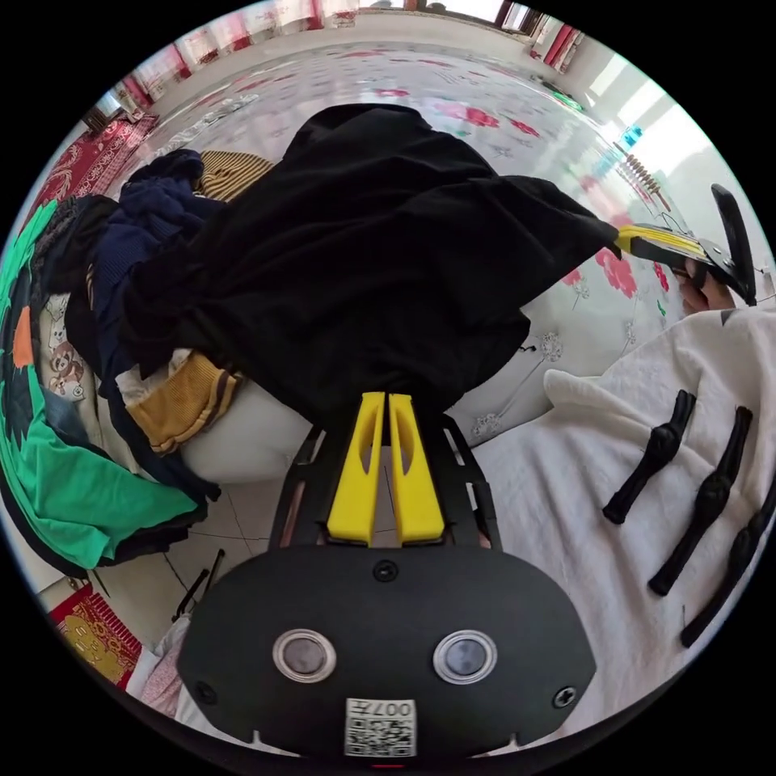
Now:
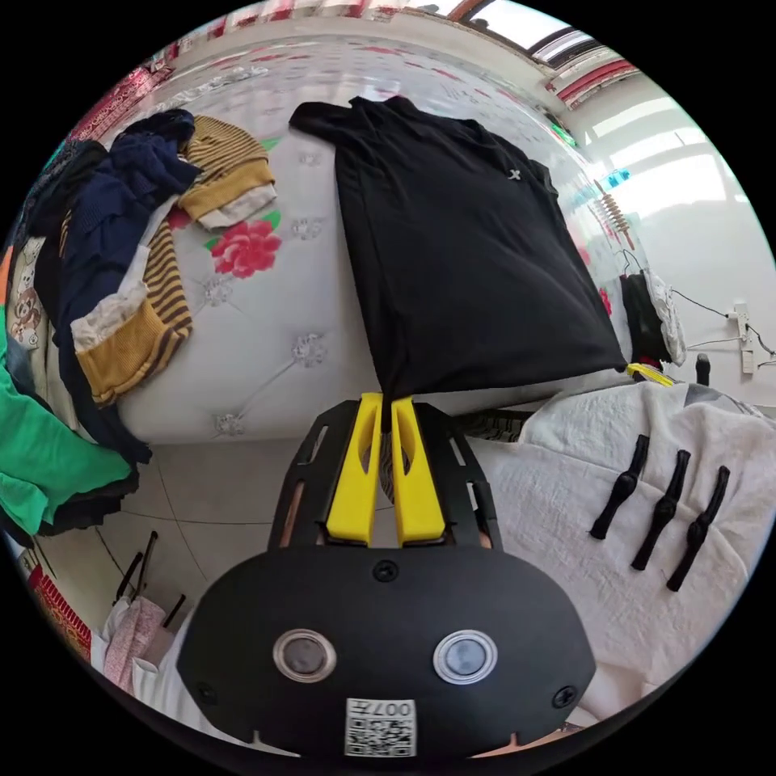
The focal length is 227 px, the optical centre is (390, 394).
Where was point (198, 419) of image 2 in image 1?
[267, 460]
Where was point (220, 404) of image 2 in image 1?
[289, 444]
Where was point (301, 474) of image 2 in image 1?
on the gripper
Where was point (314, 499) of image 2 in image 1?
on the gripper
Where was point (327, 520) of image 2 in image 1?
on the gripper
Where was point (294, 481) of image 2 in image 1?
on the gripper
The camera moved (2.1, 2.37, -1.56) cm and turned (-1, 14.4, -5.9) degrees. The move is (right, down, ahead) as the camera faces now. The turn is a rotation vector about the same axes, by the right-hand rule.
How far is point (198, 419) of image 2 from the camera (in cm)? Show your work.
In image 1: (267, 460)
Lens distortion: too large to triangulate
Depth ≈ 19.5 cm
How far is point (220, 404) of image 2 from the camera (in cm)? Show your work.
In image 1: (289, 444)
Lens distortion: too large to triangulate
Depth ≈ 20.0 cm
